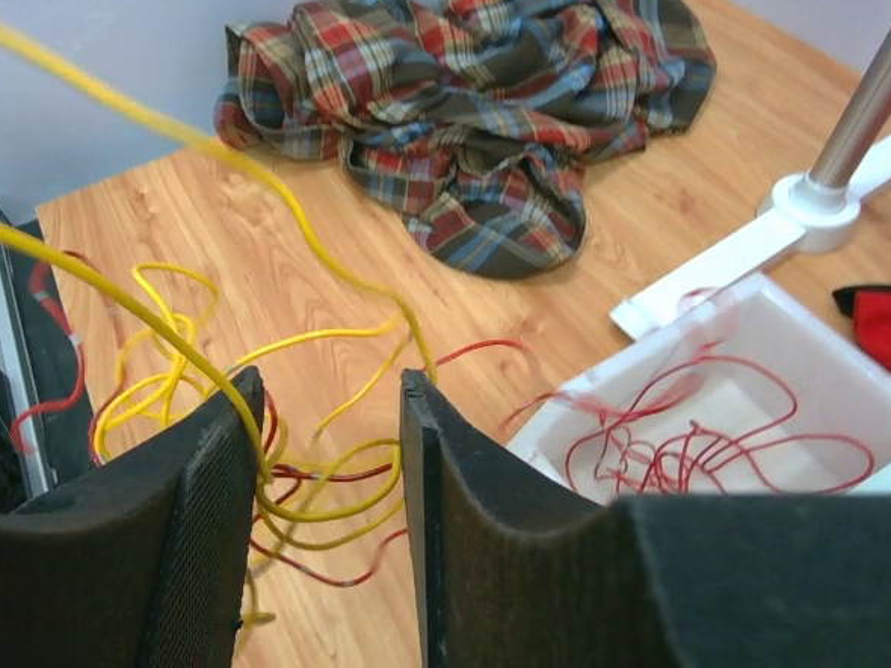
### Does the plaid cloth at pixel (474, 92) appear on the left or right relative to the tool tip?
right

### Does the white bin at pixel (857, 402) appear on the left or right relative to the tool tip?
right

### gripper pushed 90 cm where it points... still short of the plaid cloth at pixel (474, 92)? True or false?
false

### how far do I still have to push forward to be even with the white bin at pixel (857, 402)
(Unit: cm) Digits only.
9.2

